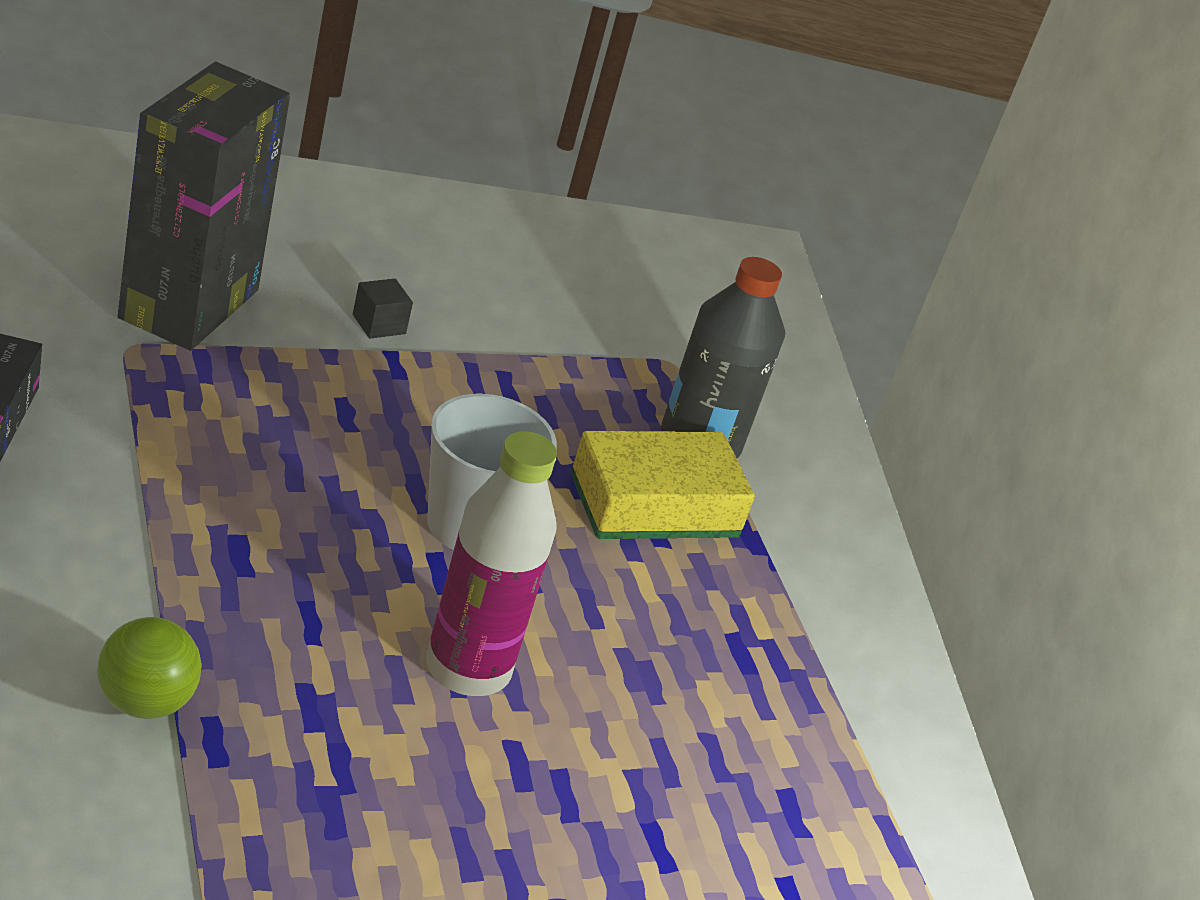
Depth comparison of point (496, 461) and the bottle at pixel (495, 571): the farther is point (496, 461).
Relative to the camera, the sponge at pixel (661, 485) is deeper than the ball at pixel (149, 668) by 0.25 metres.
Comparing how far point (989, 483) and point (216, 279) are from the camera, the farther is point (989, 483).
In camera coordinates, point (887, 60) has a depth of 3.63 metres.
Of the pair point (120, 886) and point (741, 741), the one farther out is point (741, 741).
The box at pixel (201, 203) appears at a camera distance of 1.29 metres.
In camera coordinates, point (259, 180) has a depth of 1.35 metres.
